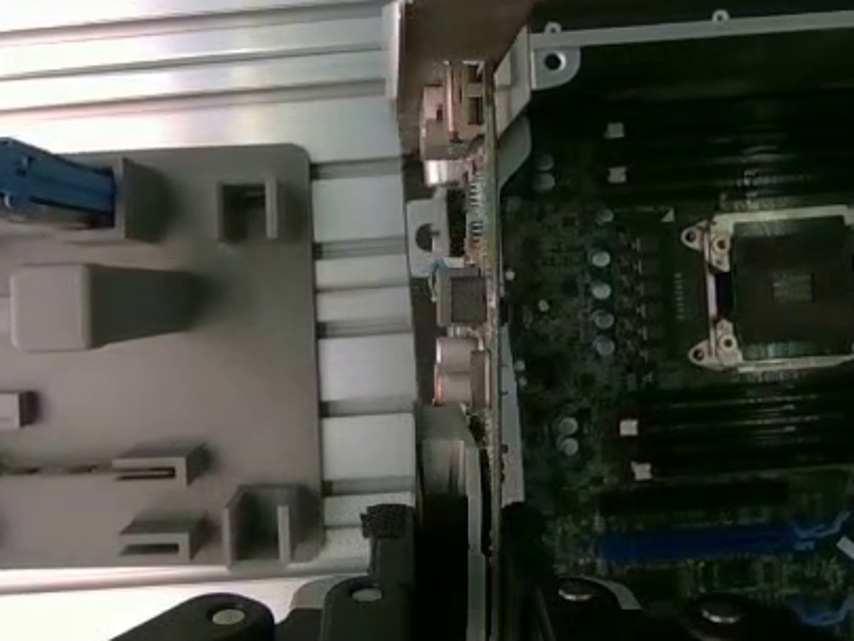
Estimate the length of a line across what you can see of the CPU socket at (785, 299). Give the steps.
Real size ≈ 7.4 cm
Edges: (779, 212), (790, 367)
Size in pixels = √((790 − 779)² + (367 − 212)²) = 155 px
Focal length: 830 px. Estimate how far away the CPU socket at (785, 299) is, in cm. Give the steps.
Distance = focal length × real size / size in pixels = 830 × 7.4 / 155 = 39.6 cm
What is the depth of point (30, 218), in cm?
32.6
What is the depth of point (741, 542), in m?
0.389
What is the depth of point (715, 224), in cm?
39.1
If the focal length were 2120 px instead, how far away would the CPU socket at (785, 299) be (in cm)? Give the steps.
Distance = focal length × real size / size in pixels = 2120 × 7.4 / 155 = 101.2 cm
